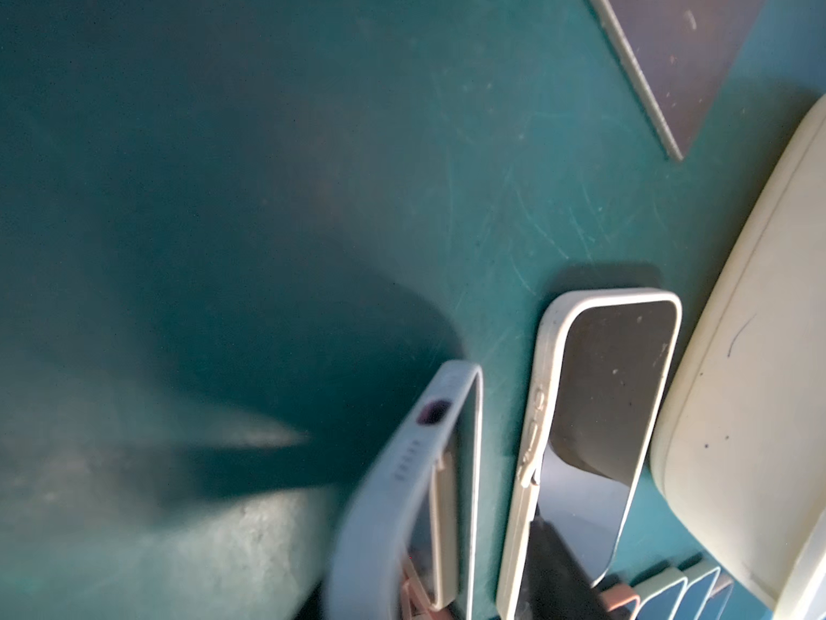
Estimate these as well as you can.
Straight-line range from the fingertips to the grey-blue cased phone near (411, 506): 3.5 cm.
